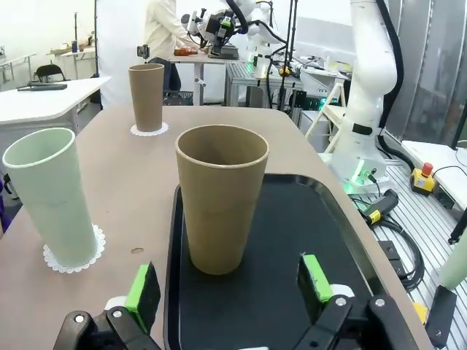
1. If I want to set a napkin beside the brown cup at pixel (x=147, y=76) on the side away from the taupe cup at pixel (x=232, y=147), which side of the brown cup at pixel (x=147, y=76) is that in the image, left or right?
left
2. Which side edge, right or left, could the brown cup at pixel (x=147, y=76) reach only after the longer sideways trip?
right
